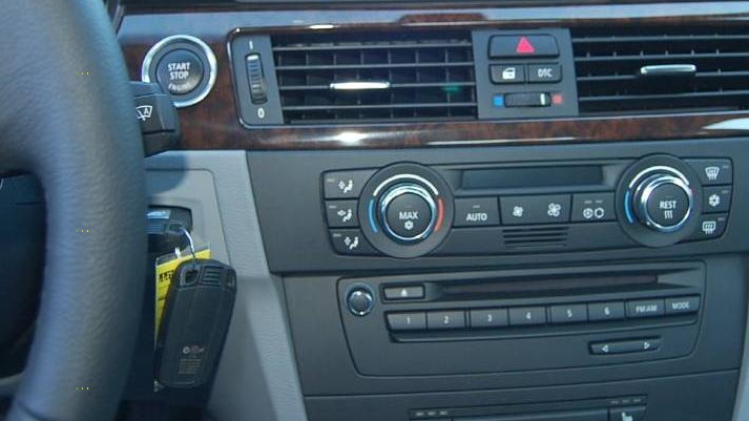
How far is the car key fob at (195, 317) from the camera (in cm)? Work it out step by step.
Edges: (210, 258), (178, 391)
Physical size ≈ 6.8 cm
Apparent size = sqrt((210 - 178)^2 + (391 - 258)^2) = 137 px
Focal length ≈ 860 px
Depth = focal length * physical size / apparent size = 860 * 6.8 / 137 = 42.7 cm
